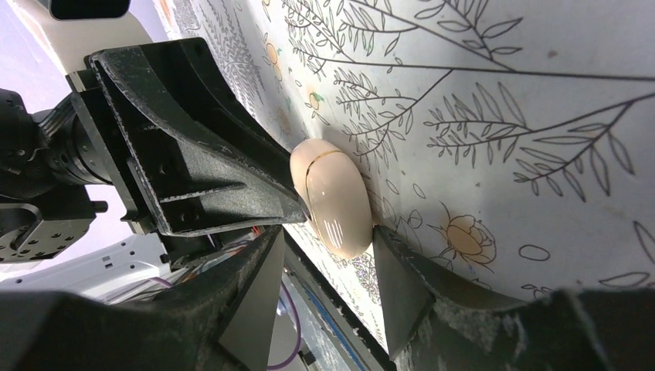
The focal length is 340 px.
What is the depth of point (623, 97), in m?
0.05
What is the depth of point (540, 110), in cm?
6.3
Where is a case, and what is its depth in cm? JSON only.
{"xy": [334, 201], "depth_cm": 13.7}
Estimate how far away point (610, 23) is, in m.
0.05
